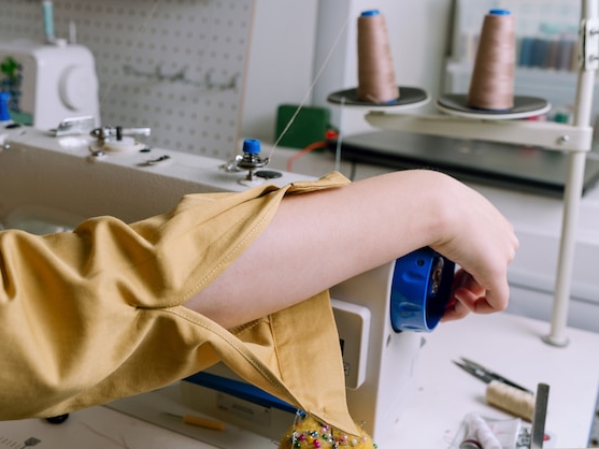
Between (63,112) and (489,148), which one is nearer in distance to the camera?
(63,112)

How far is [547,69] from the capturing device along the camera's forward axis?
1.80 meters

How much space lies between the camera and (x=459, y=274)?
888 mm

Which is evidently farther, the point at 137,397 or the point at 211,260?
the point at 137,397

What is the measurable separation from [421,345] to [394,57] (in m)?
0.90

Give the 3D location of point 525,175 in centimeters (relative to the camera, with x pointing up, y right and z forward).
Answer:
(9, 43, 134)

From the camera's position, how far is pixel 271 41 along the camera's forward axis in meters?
1.64

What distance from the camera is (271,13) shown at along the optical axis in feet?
5.31

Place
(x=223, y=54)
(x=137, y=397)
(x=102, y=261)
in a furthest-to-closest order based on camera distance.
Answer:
(x=223, y=54)
(x=137, y=397)
(x=102, y=261)

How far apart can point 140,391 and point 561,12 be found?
1570 millimetres

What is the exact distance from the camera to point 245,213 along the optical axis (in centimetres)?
64

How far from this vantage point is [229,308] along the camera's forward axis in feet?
2.10

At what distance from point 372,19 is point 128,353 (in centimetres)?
78

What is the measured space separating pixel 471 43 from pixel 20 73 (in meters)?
1.15

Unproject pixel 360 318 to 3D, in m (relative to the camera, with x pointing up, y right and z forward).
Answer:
(-0.10, 0.07, 0.75)

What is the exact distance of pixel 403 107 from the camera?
3.61ft

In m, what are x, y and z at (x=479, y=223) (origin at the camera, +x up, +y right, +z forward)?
(0.00, 0.19, 0.74)

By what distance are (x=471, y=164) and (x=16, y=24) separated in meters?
1.27

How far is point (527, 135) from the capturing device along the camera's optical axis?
105cm

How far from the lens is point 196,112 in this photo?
1.61 meters

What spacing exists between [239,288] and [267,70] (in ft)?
3.68

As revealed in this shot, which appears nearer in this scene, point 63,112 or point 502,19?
point 502,19

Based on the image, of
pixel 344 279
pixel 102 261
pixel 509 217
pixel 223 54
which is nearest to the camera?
pixel 102 261
